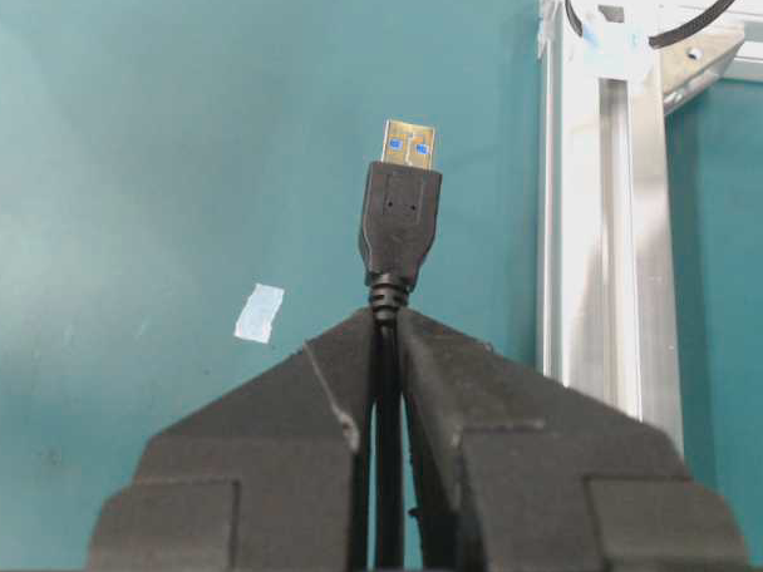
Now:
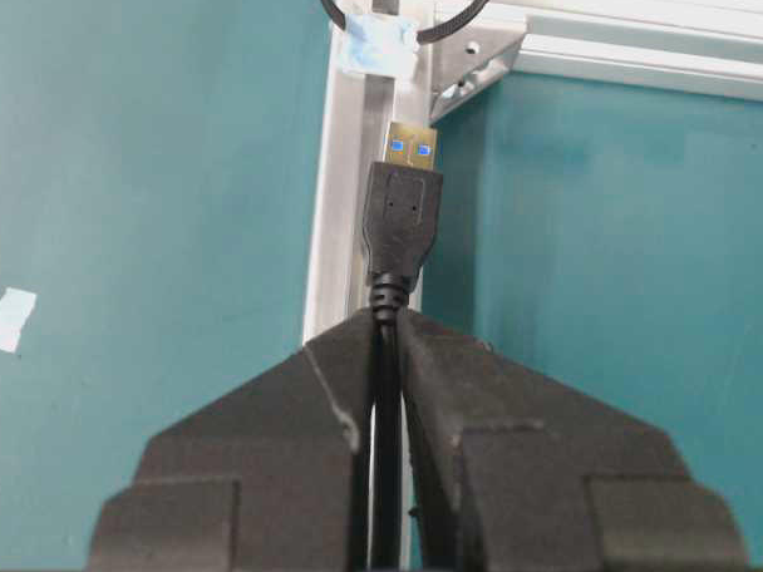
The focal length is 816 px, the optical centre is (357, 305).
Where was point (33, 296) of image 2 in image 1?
[281, 292]
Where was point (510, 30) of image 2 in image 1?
[729, 37]
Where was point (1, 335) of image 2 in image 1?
[255, 327]
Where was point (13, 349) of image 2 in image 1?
[266, 340]
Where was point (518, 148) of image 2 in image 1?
[732, 152]
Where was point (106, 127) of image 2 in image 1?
[336, 136]
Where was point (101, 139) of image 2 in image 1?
[332, 147]
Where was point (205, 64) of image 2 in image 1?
[423, 77]
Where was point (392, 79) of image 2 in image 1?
[623, 82]
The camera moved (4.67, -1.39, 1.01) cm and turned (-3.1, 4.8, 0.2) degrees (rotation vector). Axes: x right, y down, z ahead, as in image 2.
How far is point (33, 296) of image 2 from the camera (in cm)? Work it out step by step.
Match in image 1: (281, 292)
Lens distortion: small
Corrected for the turn = (281, 292) rotated by (3.1, -4.8, -0.2) degrees = (211, 248)
Disparity in x = 211 - 33 = 178 px
Pixels from centre = 211 - 357 = -146 px
Depth = (focal length * move right - pixels from centre * move ahead) / disparity = (816 * 4.67 - (-146) * 1.01) / 178 = (3810.72 - (-147.46)) / 178 = 3958.18 / 178 = 22.2 cm
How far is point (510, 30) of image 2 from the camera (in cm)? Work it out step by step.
Match in image 1: (729, 37)
Lens distortion: small
Corrected for the turn = (729, 37) rotated by (3.1, -4.8, -0.2) degrees = (654, -4)
Disparity in x = 654 - 510 = 144 px
Pixels from centre = 654 - 357 = 297 px
Depth = (focal length * move right - pixels from centre * move ahead) / disparity = (816 * 4.67 - 297 * 1.01) / 144 = (3810.72 - 299.97) / 144 = 3510.75 / 144 = 24.4 cm
